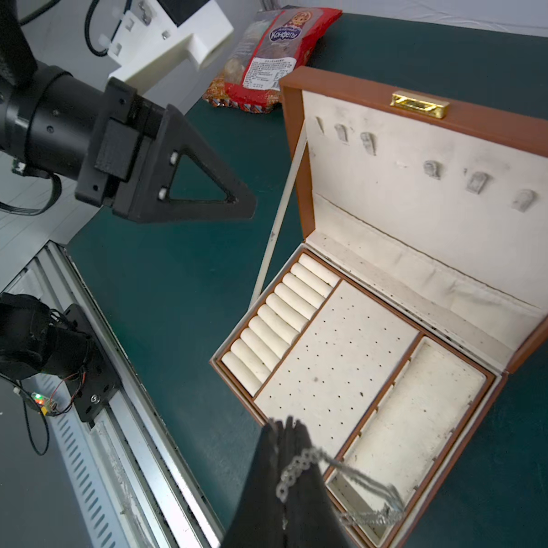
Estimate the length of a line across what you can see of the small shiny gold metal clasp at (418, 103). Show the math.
True size ≈ 3.5 cm
Edges: (392, 97), (446, 111)
Size in the image = √((446 − 392)² + (111 − 97)²) = 56 px
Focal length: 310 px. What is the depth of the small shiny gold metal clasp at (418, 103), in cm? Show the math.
Distance from the camera = focal length × true size / size in the image = 310 × 3.5 / 56 = 19.4 cm
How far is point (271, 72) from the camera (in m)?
0.582
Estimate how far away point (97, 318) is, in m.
0.520
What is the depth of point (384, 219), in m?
0.282
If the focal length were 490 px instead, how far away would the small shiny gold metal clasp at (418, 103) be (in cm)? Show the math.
Distance from the camera = focal length × true size / size in the image = 490 × 3.5 / 56 = 30.6 cm
